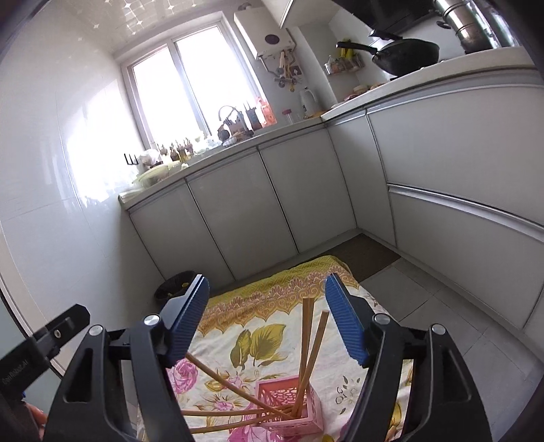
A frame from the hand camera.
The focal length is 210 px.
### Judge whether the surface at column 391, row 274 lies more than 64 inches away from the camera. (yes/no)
no

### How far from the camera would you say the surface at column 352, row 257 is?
around 43.5 inches

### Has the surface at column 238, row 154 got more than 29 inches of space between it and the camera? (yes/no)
yes

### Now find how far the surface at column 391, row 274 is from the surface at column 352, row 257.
around 11.3 inches

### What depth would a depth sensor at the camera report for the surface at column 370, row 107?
around 24.8 inches

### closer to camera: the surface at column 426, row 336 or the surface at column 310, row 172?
the surface at column 426, row 336

